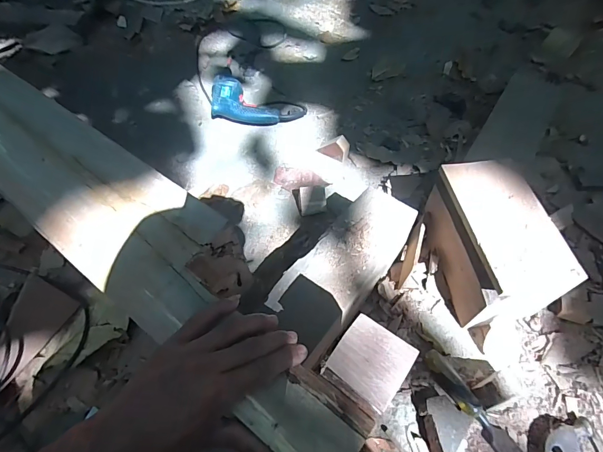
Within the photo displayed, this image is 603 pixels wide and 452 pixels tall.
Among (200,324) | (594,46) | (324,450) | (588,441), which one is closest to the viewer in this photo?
(324,450)

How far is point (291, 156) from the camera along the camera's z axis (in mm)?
895

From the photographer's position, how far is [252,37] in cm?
114.7

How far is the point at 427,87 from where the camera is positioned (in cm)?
100.7

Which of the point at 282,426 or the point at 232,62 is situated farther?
the point at 232,62

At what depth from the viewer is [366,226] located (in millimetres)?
601

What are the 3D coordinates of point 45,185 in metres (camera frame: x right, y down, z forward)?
(-0.309, -0.049, 0.440)

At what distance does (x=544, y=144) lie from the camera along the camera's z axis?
858mm

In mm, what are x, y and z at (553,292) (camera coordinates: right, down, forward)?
(380, 100, 540)

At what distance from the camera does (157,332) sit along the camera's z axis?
0.342 meters

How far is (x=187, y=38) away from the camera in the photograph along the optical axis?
1.156 meters

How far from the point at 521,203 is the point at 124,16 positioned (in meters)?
1.352

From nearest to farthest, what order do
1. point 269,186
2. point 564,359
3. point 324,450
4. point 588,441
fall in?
1. point 324,450
2. point 588,441
3. point 564,359
4. point 269,186

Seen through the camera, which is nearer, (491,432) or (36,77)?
(491,432)

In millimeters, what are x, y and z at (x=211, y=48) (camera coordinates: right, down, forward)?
(-277, -546, 1111)

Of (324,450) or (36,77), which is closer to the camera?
(324,450)

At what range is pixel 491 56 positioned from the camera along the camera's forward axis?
105.2 cm

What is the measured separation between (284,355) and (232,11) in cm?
125.5

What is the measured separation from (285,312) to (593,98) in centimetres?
99.7

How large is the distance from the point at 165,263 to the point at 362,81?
856 mm

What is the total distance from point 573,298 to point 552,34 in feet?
2.853

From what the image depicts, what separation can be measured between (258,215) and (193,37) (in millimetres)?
719

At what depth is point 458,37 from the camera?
1112mm
